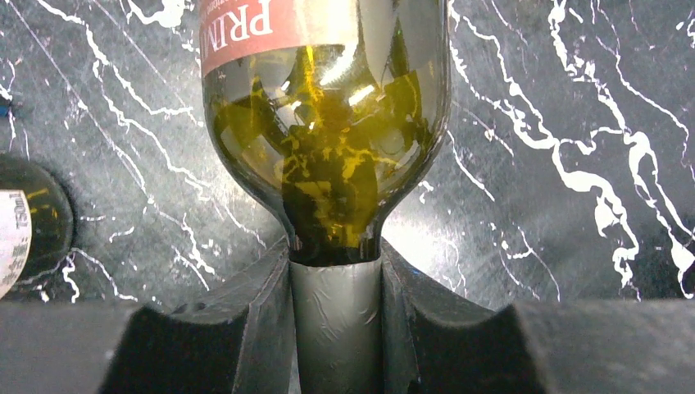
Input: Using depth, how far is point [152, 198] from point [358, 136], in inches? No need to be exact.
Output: Looks like 6 in.
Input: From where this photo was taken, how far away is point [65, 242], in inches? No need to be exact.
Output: About 7 in.
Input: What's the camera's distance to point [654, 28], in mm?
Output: That's 225 mm.
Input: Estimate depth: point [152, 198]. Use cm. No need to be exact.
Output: Approximately 18 cm.
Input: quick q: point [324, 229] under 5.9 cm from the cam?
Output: no
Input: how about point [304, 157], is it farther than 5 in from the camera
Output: no
